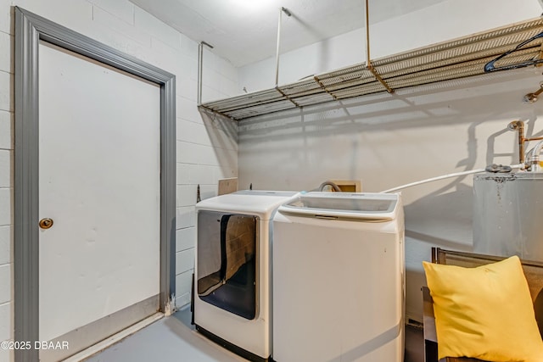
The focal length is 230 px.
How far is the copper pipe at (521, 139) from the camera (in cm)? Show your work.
Endpoints: (511, 121), (523, 162)
Real span ≈ 28.6 cm
Span in pixels = √((523 − 511)² + (162 − 121)²) = 43 px
Depth = focal length × real span / span in pixels = 230 × 28.6 / 43 = 153.0 cm
